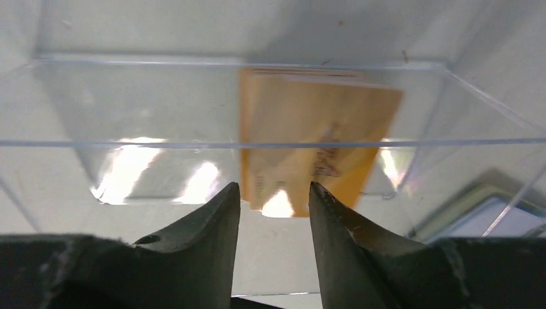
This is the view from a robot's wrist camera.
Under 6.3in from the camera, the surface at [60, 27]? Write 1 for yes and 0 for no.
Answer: 1
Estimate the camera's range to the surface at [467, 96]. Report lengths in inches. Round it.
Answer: The surface at [467, 96] sits about 6in away.
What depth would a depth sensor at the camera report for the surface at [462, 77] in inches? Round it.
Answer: The camera is 5in from the surface at [462, 77].
